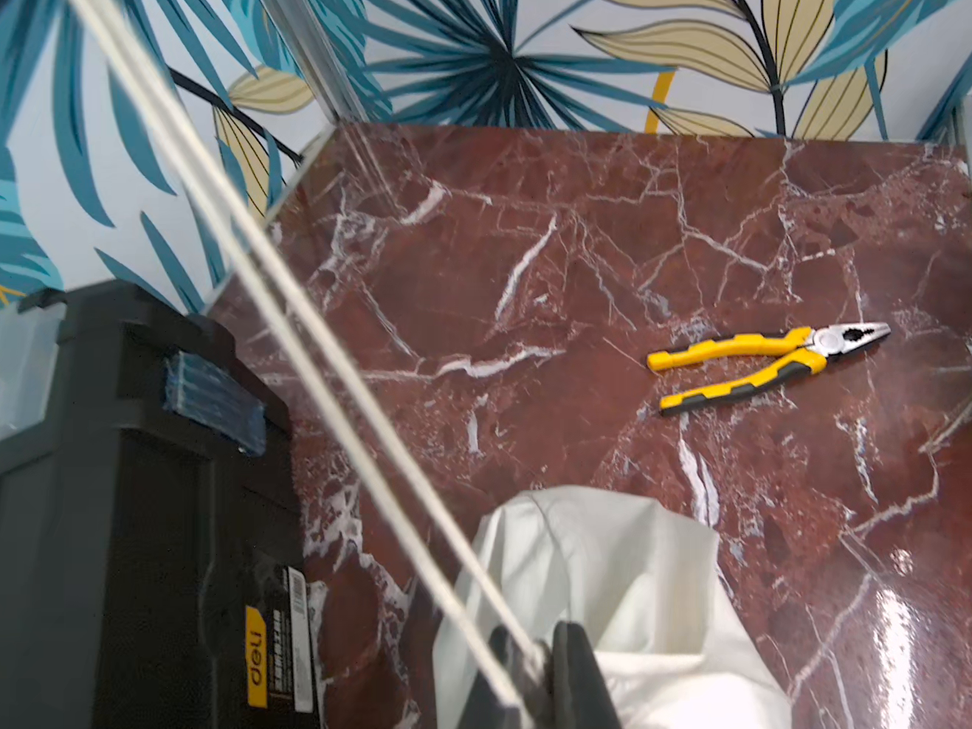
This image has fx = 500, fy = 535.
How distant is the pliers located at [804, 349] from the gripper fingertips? 35 centimeters.
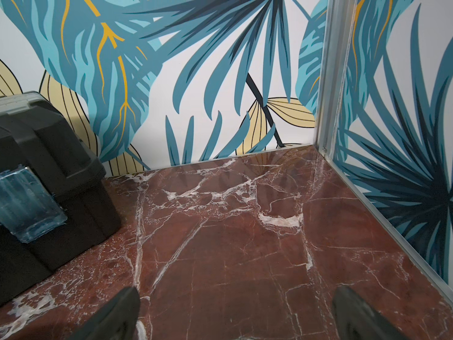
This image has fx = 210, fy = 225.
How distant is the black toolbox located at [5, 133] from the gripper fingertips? 27 centimeters.
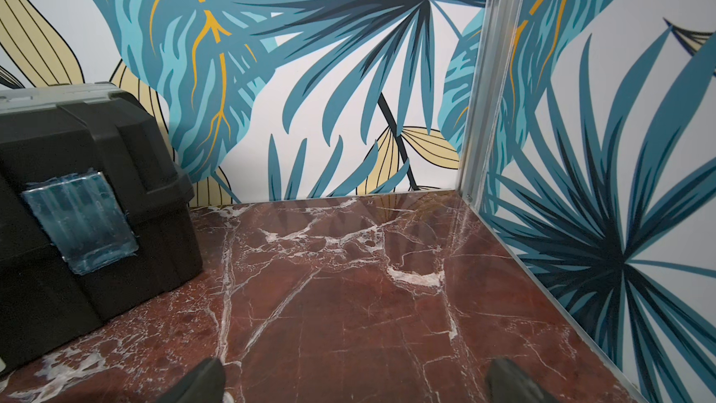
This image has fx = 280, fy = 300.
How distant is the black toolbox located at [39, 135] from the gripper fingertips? 27 centimeters.
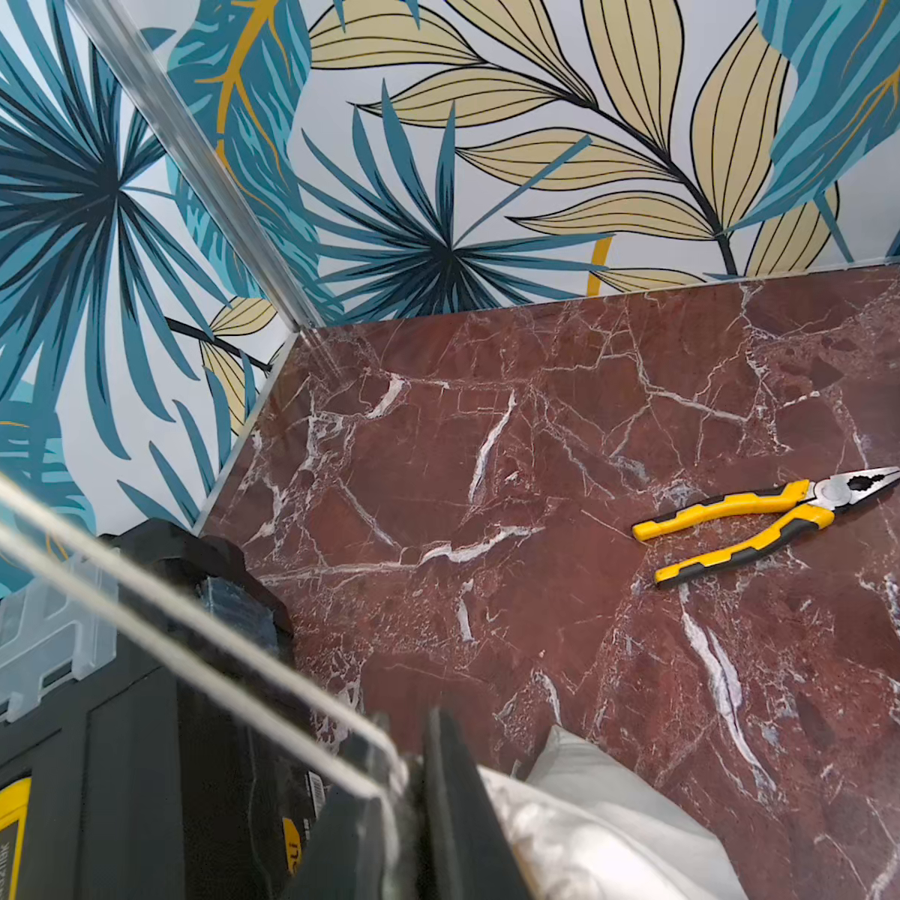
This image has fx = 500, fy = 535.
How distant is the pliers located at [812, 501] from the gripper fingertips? 39 centimeters.
